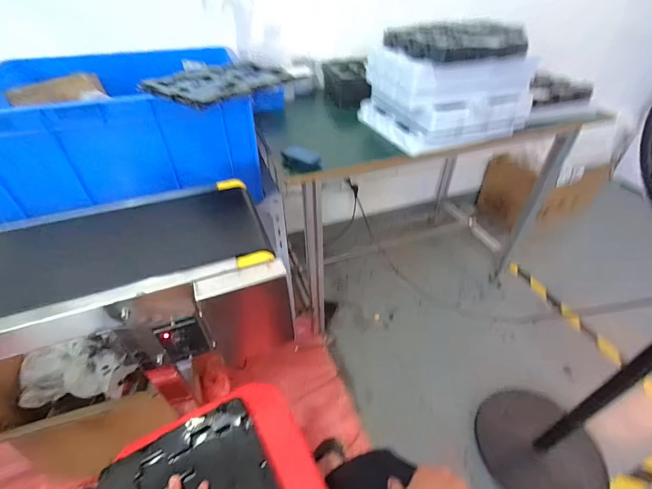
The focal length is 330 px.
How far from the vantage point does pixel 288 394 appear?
101.0 cm

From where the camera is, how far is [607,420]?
1.24 meters

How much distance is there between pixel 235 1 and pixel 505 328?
139.9 centimetres

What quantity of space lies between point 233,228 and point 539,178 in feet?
3.30

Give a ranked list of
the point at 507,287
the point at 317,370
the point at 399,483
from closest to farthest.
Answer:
the point at 399,483, the point at 317,370, the point at 507,287

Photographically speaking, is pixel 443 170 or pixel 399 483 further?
pixel 443 170

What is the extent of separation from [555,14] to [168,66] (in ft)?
5.63

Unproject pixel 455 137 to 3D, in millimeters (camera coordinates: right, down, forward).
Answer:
(302, -249, 760)

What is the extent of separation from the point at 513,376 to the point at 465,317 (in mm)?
256

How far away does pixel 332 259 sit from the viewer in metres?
1.47

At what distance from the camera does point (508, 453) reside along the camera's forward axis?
3.066ft

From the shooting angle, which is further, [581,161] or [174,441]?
[581,161]

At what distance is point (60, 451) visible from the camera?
34.08 inches

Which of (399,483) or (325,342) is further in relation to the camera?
(325,342)

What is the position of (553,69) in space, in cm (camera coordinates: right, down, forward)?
(116.2, -89.6, 166.0)

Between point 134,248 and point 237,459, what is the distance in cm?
61.2

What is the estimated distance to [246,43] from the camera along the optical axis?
1012 mm

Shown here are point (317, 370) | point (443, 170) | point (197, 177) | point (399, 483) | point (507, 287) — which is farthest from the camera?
point (443, 170)

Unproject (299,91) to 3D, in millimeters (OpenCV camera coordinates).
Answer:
(-86, -499, 1064)

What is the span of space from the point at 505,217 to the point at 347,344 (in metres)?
1.01

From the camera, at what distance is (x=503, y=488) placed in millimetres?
900

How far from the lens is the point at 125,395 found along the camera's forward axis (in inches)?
30.21

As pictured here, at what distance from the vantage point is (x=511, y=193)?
5.048 feet
